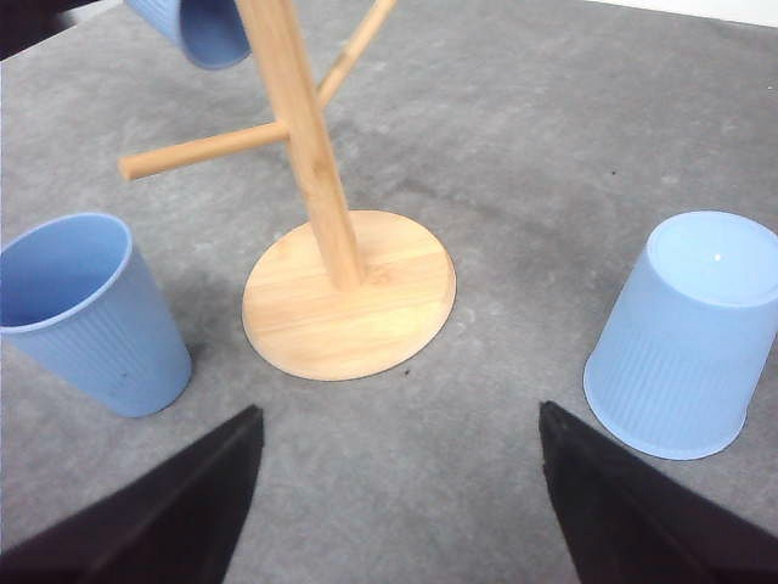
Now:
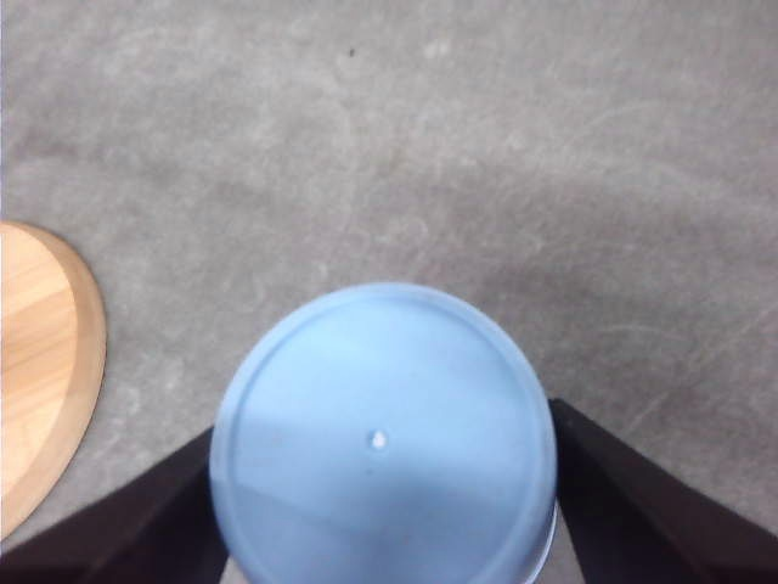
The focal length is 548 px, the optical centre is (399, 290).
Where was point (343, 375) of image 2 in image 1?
[705, 234]
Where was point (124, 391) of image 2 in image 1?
[465, 310]
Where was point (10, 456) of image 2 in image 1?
[406, 322]
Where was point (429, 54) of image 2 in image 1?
[665, 181]
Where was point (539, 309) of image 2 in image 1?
hidden
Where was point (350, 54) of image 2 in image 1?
[613, 173]
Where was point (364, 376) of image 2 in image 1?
[714, 236]
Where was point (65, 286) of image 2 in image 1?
[441, 250]
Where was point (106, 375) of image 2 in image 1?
[454, 301]
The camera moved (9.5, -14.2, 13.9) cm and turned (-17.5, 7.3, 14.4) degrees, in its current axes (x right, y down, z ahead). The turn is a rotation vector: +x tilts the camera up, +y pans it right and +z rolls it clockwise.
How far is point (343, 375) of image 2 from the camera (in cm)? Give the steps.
In image 1: (705, 234)
Lens distortion: small
Corrected for the turn = (705, 234) rotated by (17.5, -7.3, -14.4) degrees = (599, -7)
Disparity in y = -7 - 375 = -382 px
Pixels from centre = -7 - 290 = -297 px
Depth = (focal length * move down - pixels from centre * move ahead) / disparity = (548 * (-14.2) - (-297) * 13.9) / (-382) = (-7781.6 - (-4128.3)) / (-382) = -3653.3 / (-382) = 9.6 cm
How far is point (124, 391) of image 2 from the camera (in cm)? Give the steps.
In image 1: (465, 310)
Lens distortion: small
Corrected for the turn = (465, 310) rotated by (17.5, -7.3, -14.4) degrees = (378, 132)
Disparity in y = 132 - 391 = -259 px
Pixels from centre = 132 - 290 = -158 px
Depth = (focal length * move down - pixels from centre * move ahead) / disparity = (548 * (-14.2) - (-158) * 13.9) / (-259) = (-7781.6 - (-2196.2)) / (-259) = -5585.4 / (-259) = 21.6 cm
